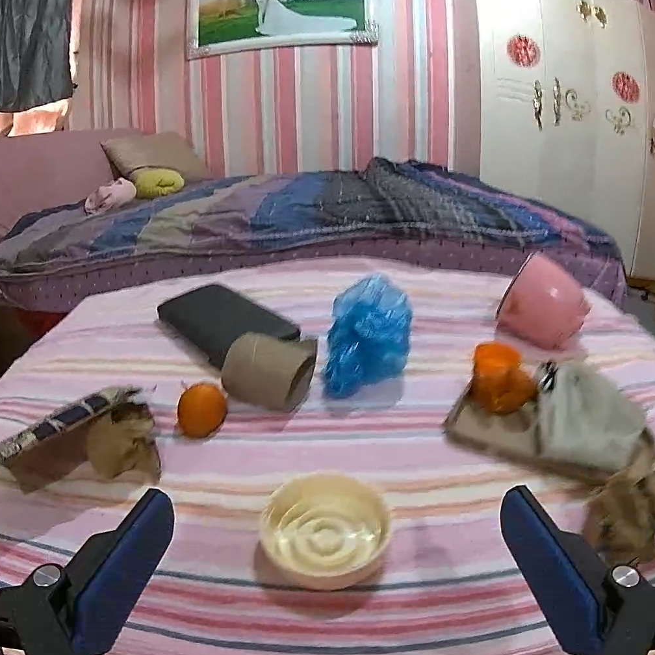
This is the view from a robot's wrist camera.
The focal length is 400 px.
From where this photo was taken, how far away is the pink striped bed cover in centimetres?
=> 14 cm
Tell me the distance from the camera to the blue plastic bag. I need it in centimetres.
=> 28 cm
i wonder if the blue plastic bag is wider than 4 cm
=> yep
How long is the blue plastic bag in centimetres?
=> 9 cm
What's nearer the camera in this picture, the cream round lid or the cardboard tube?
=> the cream round lid
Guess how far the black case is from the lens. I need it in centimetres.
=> 36 cm
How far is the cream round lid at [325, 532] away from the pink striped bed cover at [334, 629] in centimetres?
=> 5 cm
